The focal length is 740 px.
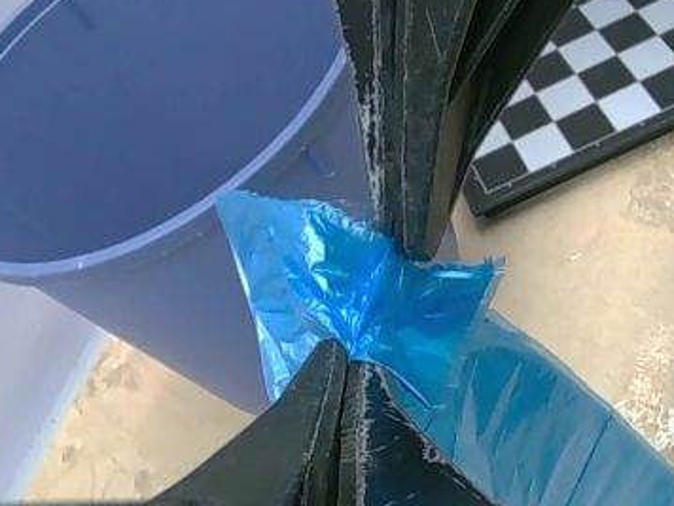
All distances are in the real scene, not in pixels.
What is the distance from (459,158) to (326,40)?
12.09 inches

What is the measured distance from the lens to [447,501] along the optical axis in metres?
0.076

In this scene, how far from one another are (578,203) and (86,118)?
347mm

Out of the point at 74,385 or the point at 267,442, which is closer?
the point at 267,442

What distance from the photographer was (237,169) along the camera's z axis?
0.550m

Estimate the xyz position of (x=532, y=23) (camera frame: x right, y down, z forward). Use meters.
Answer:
(0.046, -0.054, 0.169)

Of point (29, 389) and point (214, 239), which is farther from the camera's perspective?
point (29, 389)

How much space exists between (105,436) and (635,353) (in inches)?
16.11

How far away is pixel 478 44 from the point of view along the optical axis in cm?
14.9

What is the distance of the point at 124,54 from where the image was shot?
47.2 centimetres

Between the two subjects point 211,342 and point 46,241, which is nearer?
point 211,342

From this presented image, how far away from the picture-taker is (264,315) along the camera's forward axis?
0.171 metres

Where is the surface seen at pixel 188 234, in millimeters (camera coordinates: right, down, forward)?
(-57, -7, 291)

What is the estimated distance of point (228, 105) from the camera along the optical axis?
51.5 cm

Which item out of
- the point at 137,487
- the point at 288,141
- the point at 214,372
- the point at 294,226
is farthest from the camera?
the point at 137,487

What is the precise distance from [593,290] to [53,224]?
1.147ft

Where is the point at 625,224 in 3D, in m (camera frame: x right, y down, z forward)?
(0.208, -0.020, 0.516)

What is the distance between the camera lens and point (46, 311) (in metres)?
0.649

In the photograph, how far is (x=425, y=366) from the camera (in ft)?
0.510

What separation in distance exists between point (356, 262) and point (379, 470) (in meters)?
0.074

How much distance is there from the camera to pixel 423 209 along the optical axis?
0.154 meters

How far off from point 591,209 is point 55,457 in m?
0.465

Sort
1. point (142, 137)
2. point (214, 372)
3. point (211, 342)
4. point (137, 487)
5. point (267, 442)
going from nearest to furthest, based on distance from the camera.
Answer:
point (267, 442) < point (211, 342) < point (214, 372) < point (142, 137) < point (137, 487)
